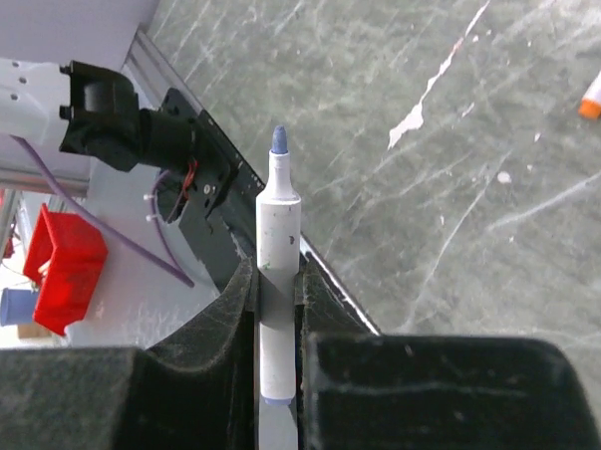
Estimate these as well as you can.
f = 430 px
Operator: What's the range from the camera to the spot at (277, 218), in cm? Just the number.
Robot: 11.6
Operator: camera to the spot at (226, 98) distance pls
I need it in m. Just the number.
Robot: 0.486
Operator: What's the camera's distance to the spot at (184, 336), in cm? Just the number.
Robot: 8.5
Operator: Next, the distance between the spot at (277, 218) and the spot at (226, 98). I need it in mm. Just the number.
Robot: 404
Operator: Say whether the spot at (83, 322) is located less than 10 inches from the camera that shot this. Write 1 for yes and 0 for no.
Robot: 0
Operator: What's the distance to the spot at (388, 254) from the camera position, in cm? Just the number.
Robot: 31.4
